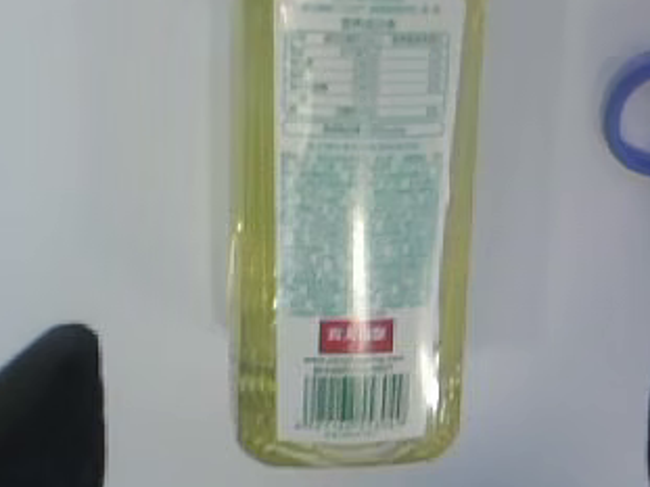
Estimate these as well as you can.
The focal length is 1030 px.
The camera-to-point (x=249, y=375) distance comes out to 257 millimetres.
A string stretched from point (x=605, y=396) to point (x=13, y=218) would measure 191 millimetres.
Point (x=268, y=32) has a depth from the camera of 224 millimetres.
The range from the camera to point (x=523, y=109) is 298 millimetres.
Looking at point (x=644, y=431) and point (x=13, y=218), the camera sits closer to point (x=13, y=218).
